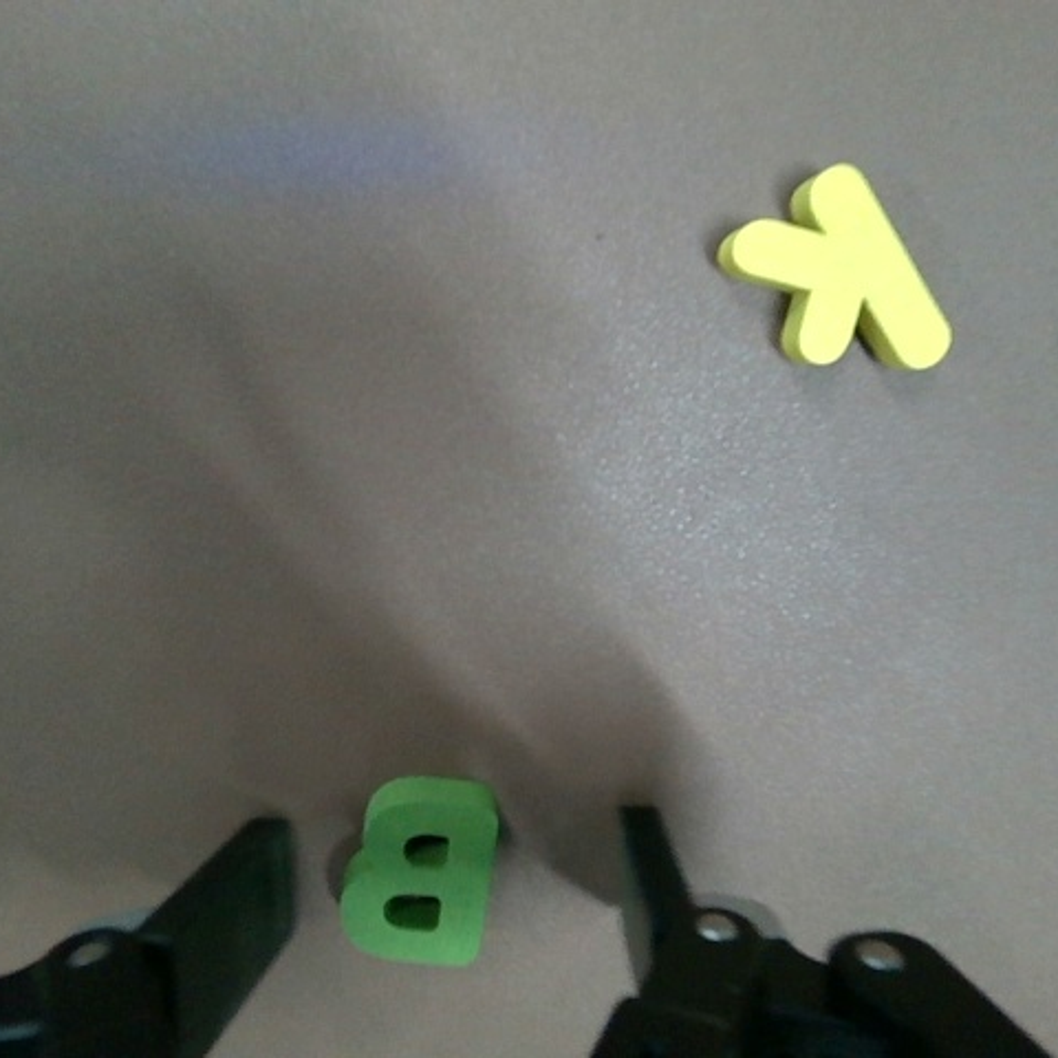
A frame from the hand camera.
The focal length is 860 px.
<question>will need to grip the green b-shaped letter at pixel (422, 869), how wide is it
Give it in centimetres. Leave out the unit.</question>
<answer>2.3</answer>
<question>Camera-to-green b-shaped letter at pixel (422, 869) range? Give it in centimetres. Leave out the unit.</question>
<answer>14.1</answer>
